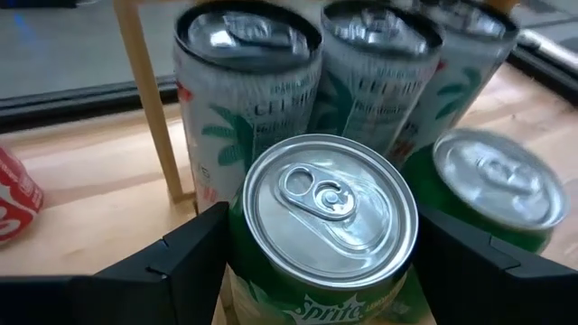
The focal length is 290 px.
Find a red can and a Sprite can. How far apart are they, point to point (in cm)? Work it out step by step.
Red can: at (16, 203), depth ≈ 18.9 cm
Sprite can: at (330, 225), depth ≈ 8.2 cm
Offset in the image plane ≈ 19.0 cm
Depth offset = 18.9 − 8.2 = 10.7 cm
Straight-line distance = √(offset in the image plane² + depth offset²) = √(19.0² + 10.7²) = 21.8 cm
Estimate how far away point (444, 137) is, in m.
0.132
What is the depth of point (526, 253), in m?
0.065
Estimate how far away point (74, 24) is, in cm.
196.8
